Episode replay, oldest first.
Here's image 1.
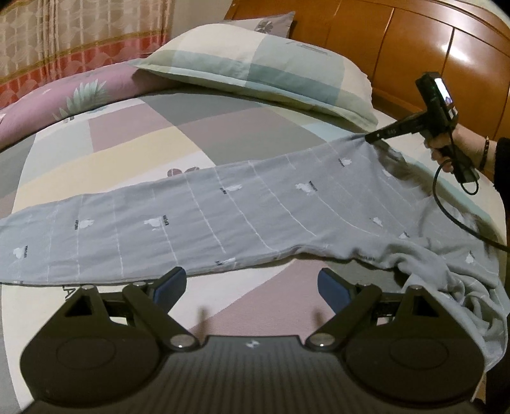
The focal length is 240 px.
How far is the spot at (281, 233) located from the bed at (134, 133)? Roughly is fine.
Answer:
14 in
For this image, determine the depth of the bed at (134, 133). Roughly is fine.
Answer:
16 in
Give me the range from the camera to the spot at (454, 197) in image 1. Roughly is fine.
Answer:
14 in
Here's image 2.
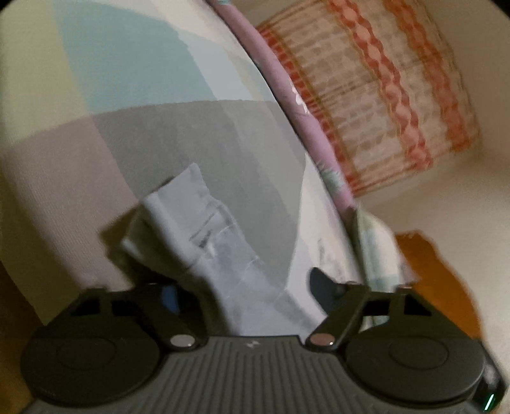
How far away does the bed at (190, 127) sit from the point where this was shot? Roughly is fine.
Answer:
8 in
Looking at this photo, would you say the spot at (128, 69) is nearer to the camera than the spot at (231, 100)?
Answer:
yep
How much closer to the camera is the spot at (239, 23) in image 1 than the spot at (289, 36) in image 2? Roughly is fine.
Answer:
37 in
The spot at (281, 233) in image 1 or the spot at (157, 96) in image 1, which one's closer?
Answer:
the spot at (281, 233) in image 1
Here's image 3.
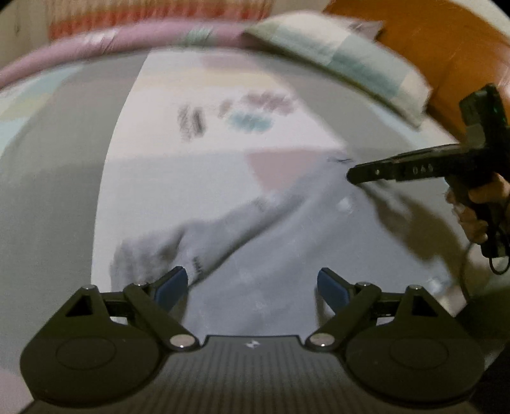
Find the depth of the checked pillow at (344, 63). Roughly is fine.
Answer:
24 in
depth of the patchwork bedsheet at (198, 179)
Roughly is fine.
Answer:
10 in
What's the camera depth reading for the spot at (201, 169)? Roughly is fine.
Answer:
10 in
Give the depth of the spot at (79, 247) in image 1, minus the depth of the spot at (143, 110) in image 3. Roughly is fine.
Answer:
-5 in
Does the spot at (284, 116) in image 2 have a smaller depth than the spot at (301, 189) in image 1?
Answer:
nope
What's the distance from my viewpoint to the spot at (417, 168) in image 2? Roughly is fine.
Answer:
91 in
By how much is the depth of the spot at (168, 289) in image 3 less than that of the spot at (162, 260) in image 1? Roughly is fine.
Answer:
4 in
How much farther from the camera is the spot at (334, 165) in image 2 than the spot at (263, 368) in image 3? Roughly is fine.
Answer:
38 in
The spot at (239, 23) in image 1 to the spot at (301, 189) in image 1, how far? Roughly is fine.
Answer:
51 in
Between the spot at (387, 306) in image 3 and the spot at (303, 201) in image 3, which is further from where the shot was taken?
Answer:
the spot at (303, 201) in image 3
